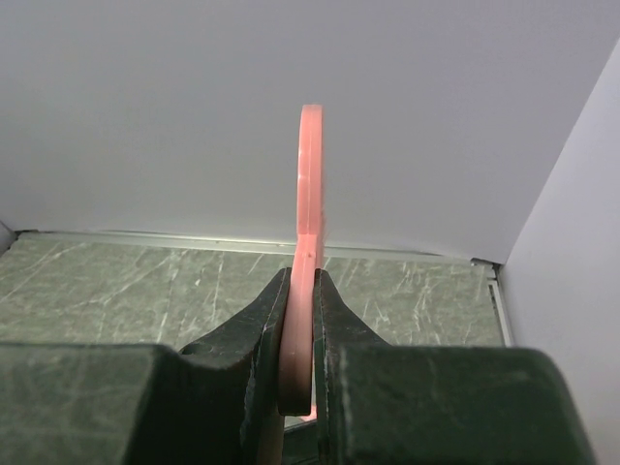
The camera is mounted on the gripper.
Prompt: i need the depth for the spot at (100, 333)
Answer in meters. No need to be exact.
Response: Approximately 0.74 m.

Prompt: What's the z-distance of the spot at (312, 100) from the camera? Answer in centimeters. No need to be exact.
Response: It's 60 cm away.

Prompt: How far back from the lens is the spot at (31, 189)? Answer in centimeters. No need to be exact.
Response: About 85 cm.

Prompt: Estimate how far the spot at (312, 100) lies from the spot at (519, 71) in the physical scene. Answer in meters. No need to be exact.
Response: Roughly 0.30 m.

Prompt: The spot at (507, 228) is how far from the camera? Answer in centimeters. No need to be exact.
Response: Roughly 74 cm.

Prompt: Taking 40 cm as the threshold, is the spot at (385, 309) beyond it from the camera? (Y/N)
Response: Y.

